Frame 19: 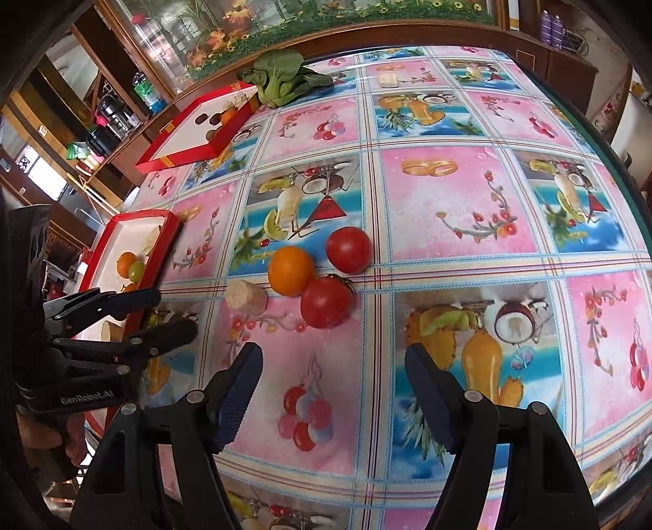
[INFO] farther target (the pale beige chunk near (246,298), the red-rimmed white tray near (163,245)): the red-rimmed white tray
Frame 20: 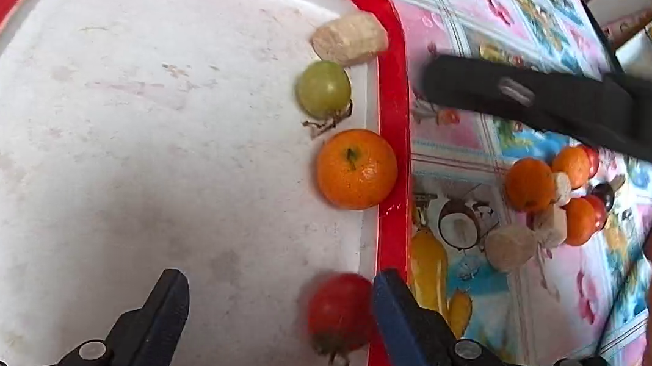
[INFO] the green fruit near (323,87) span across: 2.7 cm
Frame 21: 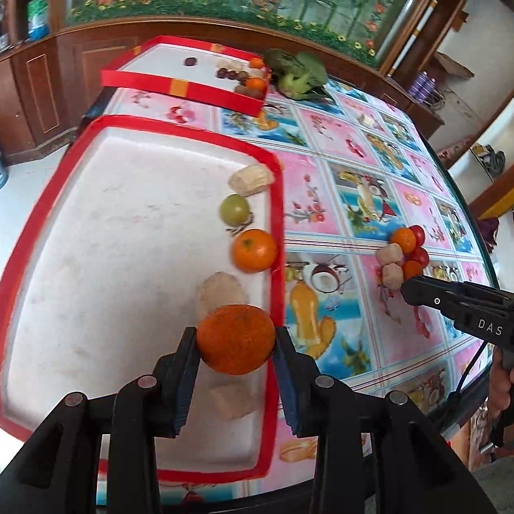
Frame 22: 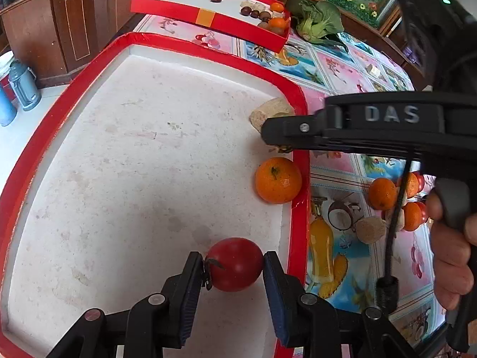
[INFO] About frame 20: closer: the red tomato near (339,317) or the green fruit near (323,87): the red tomato
